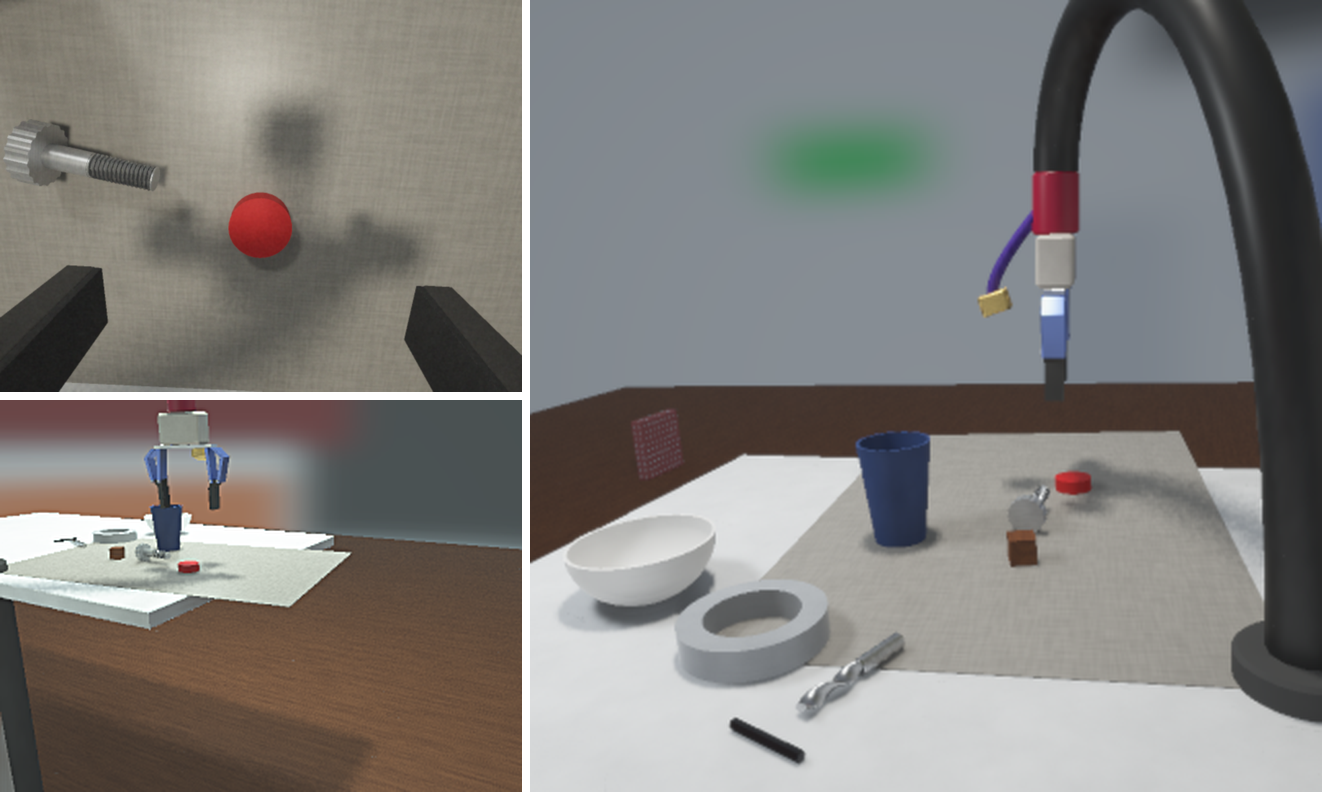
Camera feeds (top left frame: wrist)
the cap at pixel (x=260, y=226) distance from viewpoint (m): 0.208
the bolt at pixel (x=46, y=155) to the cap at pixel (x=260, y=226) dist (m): 0.134
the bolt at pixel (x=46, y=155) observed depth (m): 0.186
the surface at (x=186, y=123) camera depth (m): 0.206
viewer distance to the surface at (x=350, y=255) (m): 0.230
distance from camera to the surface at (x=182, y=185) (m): 0.217
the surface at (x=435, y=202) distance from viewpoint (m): 0.219
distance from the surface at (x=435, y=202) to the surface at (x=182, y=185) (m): 0.175
